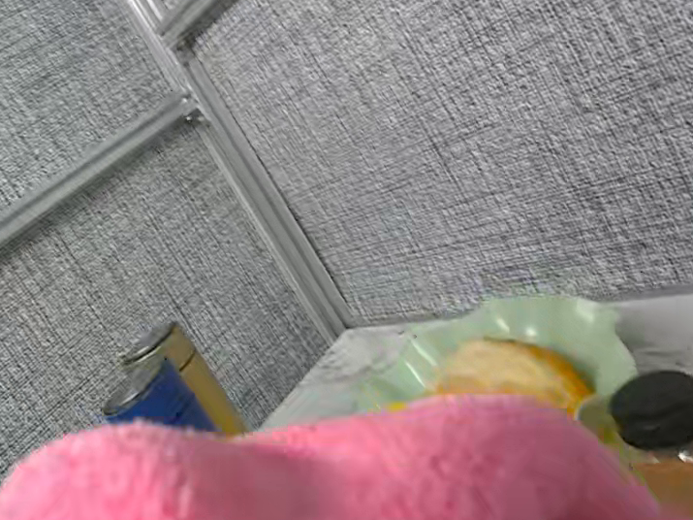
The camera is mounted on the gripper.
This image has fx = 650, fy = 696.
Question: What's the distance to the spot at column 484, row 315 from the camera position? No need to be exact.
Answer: 0.64 m

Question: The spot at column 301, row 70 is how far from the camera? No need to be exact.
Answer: 0.81 m

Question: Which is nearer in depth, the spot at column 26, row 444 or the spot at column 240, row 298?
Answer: the spot at column 26, row 444

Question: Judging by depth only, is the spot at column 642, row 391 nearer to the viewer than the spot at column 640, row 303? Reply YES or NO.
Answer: YES

